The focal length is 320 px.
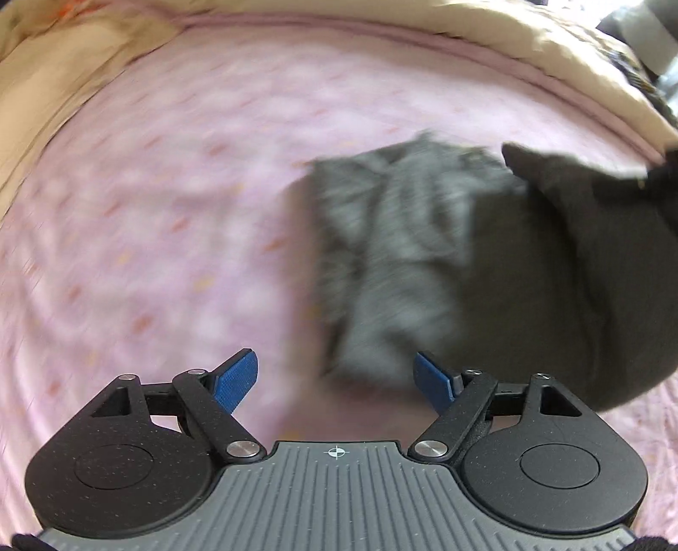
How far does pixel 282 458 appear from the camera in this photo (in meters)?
0.058

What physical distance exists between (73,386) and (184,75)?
15.25 inches

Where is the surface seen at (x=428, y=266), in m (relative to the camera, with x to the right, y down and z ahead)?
(0.060, -0.006, 0.208)

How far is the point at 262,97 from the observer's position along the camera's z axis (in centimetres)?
31.0

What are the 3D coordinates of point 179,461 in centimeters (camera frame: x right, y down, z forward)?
(-3.3, 3.9, 5.2)

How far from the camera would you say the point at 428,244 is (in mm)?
216

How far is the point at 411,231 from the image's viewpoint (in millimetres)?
219

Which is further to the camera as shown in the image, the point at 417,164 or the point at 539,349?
the point at 417,164

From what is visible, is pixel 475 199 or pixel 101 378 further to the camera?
pixel 475 199

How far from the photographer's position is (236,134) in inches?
11.02

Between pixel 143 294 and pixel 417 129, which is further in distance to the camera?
pixel 417 129

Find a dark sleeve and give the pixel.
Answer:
[631, 296]

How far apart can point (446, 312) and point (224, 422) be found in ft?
0.529

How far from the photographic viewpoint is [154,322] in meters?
0.201

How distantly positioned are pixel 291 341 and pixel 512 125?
0.385 metres

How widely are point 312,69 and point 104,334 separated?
1.219 feet

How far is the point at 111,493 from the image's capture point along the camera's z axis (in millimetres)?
39

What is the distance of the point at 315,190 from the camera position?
0.251 metres
